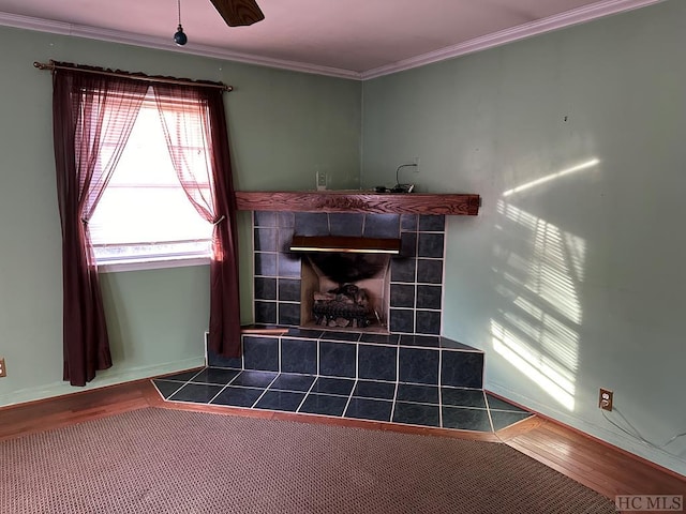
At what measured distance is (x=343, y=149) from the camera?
4.12 m

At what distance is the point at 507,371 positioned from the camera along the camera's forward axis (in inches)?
126

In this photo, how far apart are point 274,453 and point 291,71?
2806 mm

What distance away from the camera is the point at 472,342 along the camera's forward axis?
3.41 m

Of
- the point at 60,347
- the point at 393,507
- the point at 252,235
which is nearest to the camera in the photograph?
the point at 393,507

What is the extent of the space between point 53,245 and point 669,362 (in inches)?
142

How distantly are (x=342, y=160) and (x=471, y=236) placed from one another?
4.54 feet

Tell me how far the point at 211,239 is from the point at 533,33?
2.53 meters

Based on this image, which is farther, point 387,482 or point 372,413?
point 372,413

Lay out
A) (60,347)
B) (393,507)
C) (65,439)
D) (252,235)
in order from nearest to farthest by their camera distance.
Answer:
(393,507) → (65,439) → (60,347) → (252,235)

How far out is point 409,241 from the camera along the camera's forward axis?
141 inches

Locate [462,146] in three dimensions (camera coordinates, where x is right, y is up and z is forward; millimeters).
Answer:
(842, 782, 3355)

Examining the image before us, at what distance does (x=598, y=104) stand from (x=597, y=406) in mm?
1682

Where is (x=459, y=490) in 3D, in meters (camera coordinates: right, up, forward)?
(0.54, -1.10, 2.23)

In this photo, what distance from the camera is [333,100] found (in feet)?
13.1

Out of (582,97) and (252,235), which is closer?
(582,97)

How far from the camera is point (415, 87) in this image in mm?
3660

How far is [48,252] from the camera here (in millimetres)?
3023

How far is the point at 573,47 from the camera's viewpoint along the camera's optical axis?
2.67 meters

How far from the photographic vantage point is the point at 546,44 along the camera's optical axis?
9.20 feet

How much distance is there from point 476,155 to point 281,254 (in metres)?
1.64

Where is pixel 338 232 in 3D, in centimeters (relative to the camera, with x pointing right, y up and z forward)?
(-4, 19, 371)

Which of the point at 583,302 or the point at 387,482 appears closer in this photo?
the point at 387,482
